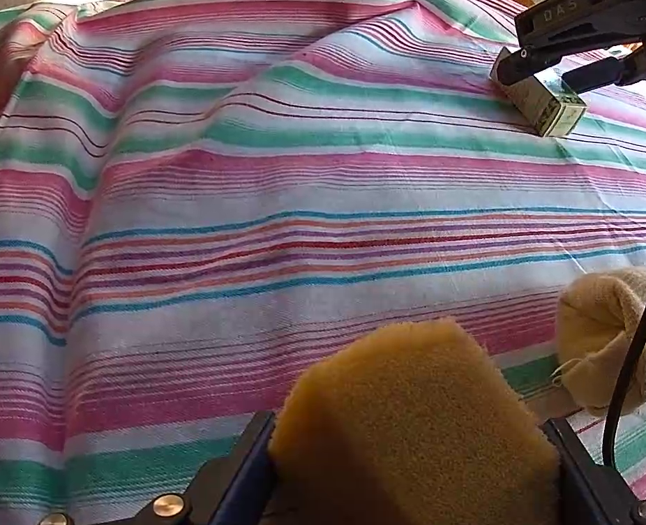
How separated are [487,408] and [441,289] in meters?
0.075

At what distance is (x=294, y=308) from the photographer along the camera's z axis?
14.4 centimetres

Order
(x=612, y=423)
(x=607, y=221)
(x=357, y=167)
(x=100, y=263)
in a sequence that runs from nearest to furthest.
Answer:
(x=612, y=423) < (x=100, y=263) < (x=357, y=167) < (x=607, y=221)

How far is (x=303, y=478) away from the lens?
0.092 metres

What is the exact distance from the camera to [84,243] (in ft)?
0.483

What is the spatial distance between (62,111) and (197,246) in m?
0.120

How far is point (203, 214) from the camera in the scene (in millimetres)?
162

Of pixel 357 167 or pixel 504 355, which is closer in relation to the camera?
pixel 504 355

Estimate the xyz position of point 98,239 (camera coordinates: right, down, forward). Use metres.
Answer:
(-0.086, -0.010, 0.146)

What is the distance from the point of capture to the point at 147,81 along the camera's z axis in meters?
0.214

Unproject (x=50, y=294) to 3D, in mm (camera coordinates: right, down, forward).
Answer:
(-103, 9, 137)

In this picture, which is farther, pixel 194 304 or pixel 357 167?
pixel 357 167

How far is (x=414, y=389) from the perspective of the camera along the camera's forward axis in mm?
91

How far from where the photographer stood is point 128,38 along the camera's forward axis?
0.832ft

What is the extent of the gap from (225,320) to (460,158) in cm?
15.0

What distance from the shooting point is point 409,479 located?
0.259 ft

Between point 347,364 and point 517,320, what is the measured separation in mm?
97

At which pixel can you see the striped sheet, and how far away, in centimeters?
(271, 182), 17.7 centimeters
